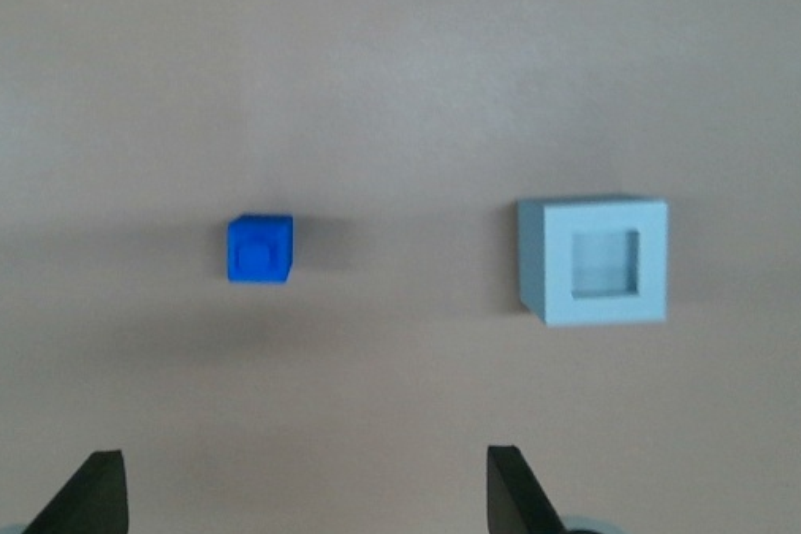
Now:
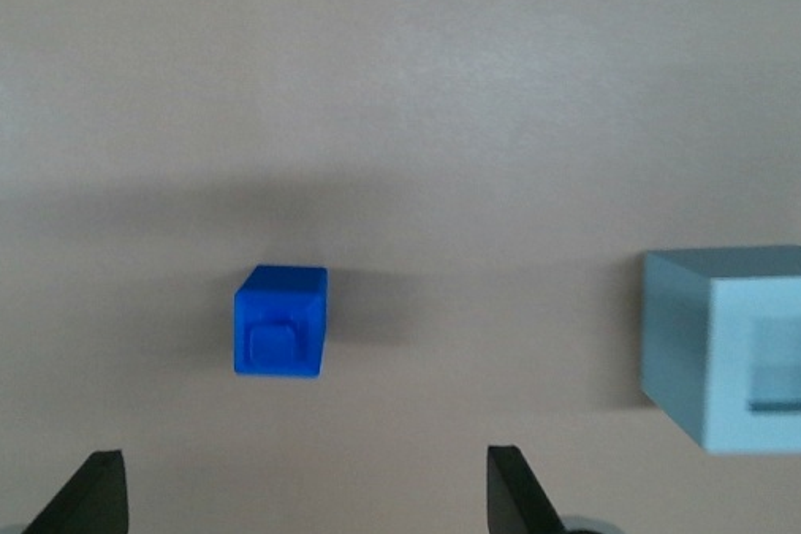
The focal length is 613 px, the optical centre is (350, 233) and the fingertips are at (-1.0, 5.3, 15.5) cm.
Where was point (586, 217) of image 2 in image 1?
[475, 176]
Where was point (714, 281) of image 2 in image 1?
[545, 208]
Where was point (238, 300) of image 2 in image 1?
[230, 228]
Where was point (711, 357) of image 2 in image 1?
[545, 261]
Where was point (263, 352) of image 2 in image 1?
[247, 264]
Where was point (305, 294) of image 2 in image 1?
[277, 225]
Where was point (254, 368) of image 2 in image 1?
[241, 276]
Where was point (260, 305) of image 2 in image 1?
[245, 231]
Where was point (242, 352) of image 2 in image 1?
[233, 264]
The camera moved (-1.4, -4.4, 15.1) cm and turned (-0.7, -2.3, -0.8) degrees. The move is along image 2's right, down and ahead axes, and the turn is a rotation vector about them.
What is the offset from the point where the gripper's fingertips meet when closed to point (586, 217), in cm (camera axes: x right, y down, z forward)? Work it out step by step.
In image 1: (475, 176)
Lens distortion: small
With the camera's turn undone = (475, 176) rotated by (0.7, 2.3, 0.8) degrees = (502, 170)
Shift in x = 502 − 586 = -84 px
Pixels from centre = 502 − 350 = 152 px
Depth = (focal length × move right − pixels from centre × move ahead) / shift = (613 × (-1.4) − 152 × 15.1) / (-84) = (-858.2 − 2295.2) / (-84) = -3153.4 / (-84) = 37.5 cm
Right of the camera = (x − centre x) × depth / focal length = (586 − 350) × 37.5 / 613 = 14.4 cm
Down from the camera = (y − centre y) × depth / focal length = (217 − 233) × 37.5 / 613 = -1.0 cm
Offset = (right, down, depth) − fingertips = (14.4, -1.0, 37.5) − (-1.0, 5.3, 15.5) = (15.4, -6.3, 22.0) cm
Between the fingers? no
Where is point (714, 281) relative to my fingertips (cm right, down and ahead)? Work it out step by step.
In image 1: (545, 208)
Lens distortion: small
With the camera's turn undone = (545, 208) rotated by (0.7, 2.3, 0.8) degrees = (573, 203)
Shift in x = 573 − 714 = -141 px
Pixels from centre = 573 − 350 = 223 px
Depth = (focal length × move right − pixels from centre × move ahead) / shift = (613 × (-1.4) − 223 × 15.1) / (-141) = (-858.2 − 3367.3) / (-141) = -4225.5 / (-141) = 30.0 cm
Right of the camera ≈ 18.0 cm
Down from the camera ≈ 2.3 cm
Offset = (right, down, depth) − fingertips = (18.0, 2.3, 30.0) − (-1.0, 5.3, 15.5) = (19.0, -3.0, 14.5) cm
Between the fingers? no
